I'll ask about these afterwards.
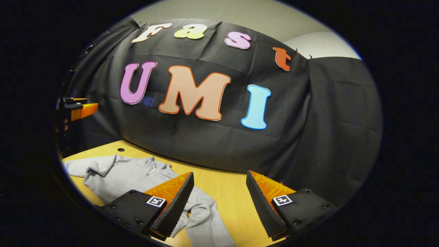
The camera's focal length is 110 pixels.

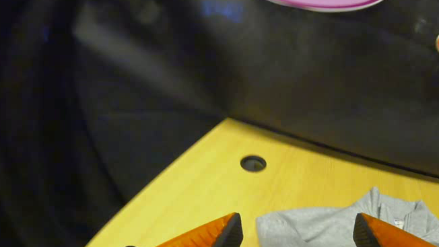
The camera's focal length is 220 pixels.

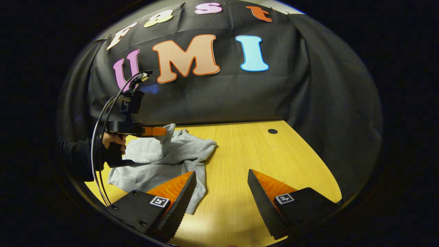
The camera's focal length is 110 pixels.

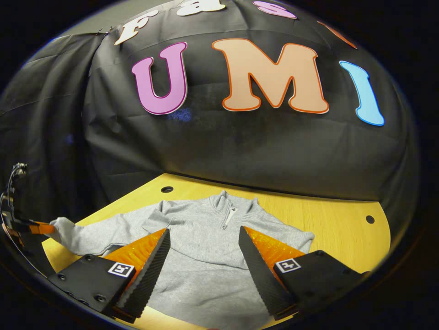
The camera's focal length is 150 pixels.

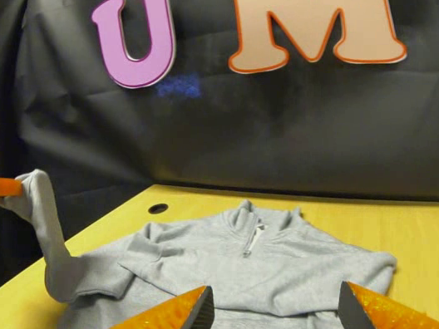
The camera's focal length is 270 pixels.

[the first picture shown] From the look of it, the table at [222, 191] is 475 millimeters from the camera.
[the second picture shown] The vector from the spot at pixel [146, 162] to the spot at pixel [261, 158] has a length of 354 millimeters.
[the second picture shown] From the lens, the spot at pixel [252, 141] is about 483 millimeters away.
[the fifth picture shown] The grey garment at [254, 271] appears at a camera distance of 388 millimeters.
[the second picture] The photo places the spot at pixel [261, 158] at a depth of 432 millimeters.
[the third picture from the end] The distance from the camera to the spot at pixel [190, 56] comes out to 485 millimeters.
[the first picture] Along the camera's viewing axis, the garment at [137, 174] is 384 millimeters out.
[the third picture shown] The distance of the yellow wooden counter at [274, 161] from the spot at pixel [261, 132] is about 232 millimeters.
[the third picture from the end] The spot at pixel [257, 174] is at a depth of 125 millimeters.
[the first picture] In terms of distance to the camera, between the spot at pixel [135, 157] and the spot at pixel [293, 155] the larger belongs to the spot at pixel [293, 155].
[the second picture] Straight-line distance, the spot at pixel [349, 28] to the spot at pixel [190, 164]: 383 millimeters.
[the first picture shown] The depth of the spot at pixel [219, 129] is 650 millimeters.
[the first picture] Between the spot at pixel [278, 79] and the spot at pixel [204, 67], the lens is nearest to the spot at pixel [204, 67].
